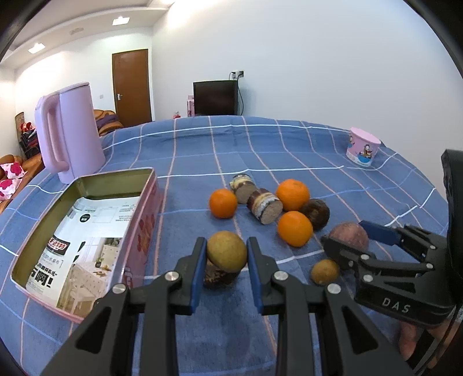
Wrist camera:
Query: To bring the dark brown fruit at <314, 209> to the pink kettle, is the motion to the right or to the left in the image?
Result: Left
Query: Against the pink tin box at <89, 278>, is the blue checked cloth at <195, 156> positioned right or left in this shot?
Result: Right
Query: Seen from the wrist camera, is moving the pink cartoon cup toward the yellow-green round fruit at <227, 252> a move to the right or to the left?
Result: Left
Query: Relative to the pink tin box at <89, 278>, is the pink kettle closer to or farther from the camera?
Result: Farther
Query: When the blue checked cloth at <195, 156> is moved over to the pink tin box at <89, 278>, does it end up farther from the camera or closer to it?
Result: Closer
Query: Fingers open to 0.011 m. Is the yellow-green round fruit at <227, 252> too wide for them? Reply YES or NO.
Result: YES
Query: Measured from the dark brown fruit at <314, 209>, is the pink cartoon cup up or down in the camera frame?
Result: Up
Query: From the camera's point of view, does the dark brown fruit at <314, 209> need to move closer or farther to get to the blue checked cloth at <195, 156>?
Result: Farther
